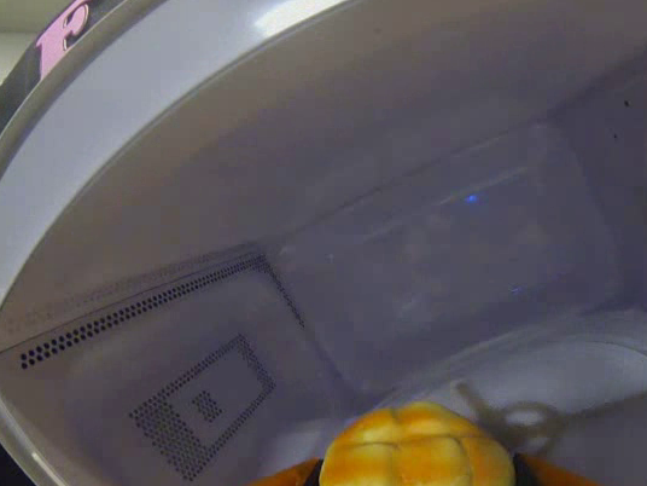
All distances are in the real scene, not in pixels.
Q: Any idea how far pixel x=309, y=319 is from pixel x=495, y=328? Tell me briefly.
A: They're about 0.158 metres apart.
Q: Does the photo show a microwave? (yes/no)
A: yes
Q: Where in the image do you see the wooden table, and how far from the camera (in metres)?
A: I can't tell, because I don't see any wooden table.
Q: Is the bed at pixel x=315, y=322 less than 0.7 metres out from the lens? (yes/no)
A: I'd need a view that shows the bed, and this one doesn't.
Q: Let me know the depth of pixel x=501, y=248. Tell me briefly.
A: Roughly 0.281 metres from the viewpoint.
